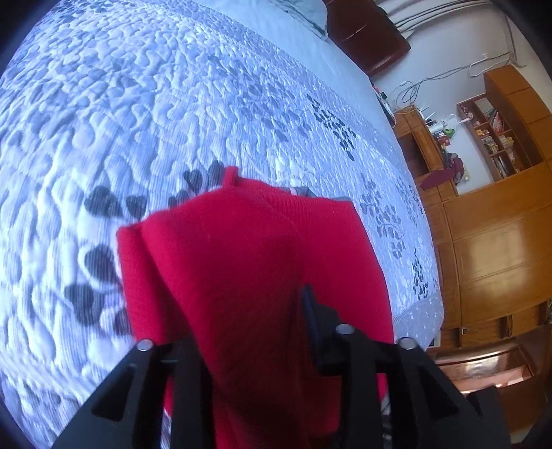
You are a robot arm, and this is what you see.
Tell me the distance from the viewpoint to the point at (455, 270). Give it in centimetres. 127.3
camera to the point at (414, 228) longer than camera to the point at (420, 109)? no
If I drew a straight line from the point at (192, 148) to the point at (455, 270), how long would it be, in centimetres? 197.2
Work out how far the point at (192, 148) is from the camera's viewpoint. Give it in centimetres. 15.9
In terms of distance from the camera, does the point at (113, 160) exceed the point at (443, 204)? no
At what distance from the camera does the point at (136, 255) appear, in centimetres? 9.2
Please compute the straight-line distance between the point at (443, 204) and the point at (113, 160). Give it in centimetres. 211.0
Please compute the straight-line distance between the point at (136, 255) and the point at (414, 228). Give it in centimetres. 71.7
